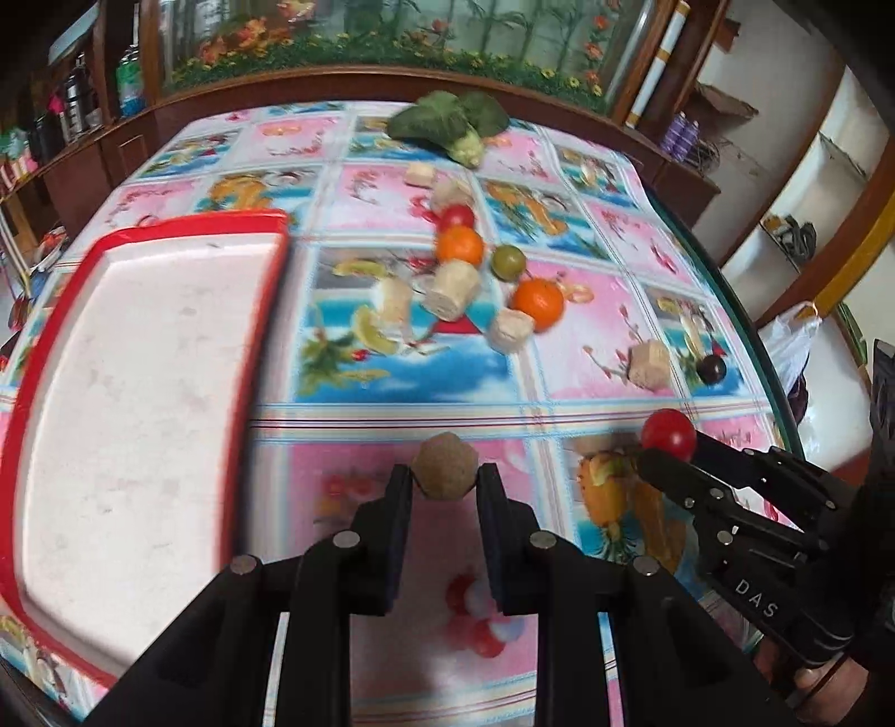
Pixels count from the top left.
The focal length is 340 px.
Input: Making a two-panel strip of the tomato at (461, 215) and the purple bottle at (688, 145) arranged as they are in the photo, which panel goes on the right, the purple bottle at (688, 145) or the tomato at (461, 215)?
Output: The purple bottle.
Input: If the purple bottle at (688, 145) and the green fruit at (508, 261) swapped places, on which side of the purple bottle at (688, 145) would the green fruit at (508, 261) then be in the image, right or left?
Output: Right.
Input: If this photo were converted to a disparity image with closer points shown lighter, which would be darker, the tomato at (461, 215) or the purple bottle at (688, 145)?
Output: The purple bottle.
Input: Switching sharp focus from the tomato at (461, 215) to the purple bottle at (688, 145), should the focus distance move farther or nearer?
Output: Farther.
